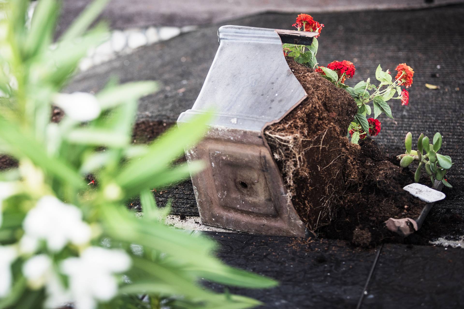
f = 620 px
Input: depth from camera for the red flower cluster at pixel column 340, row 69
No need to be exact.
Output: I'd estimate 773 mm.
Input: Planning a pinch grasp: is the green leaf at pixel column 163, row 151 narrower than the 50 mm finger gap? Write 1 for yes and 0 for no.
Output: 1
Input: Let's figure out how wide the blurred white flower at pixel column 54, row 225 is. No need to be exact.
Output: Around 45 mm, I'd say.
